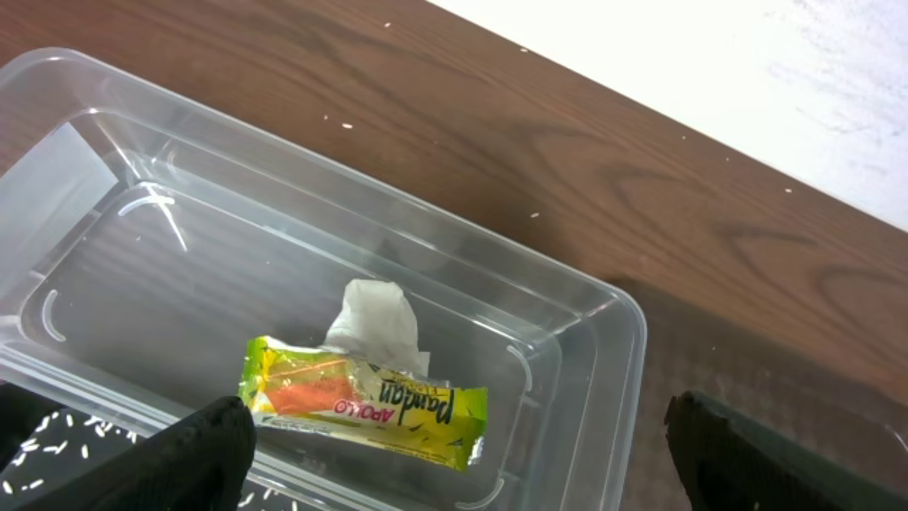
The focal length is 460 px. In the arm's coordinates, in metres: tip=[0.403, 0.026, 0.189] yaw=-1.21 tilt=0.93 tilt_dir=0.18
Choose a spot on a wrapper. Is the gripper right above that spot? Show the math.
Wrapper: at (314, 391)
Going straight down, the gripper lands at: (374, 455)
Offset right in the image ≈ -0.038 m
Offset up in the image ≈ 0.030 m
Image right, in the arm's axes = (cos(yaw), sin(yaw)) = (cos(-1.21), sin(-1.21)) = (0.353, -0.936)
Image up, in the arm's axes = (-sin(yaw), cos(yaw)) = (0.936, 0.353)
Move = offset right × image right + offset up × image up = -0.038 × (0.353, -0.936) + 0.030 × (0.936, 0.353) = (0.015, 0.046) m
Target = tip + move = (0.403, 0.026) + (0.015, 0.046) = (0.418, 0.072) m
Distance to move = √(0.015² + 0.046²) = 0.048 m
Lined up (within 0.02 m)? 0.048 ≥ 0.02, so no
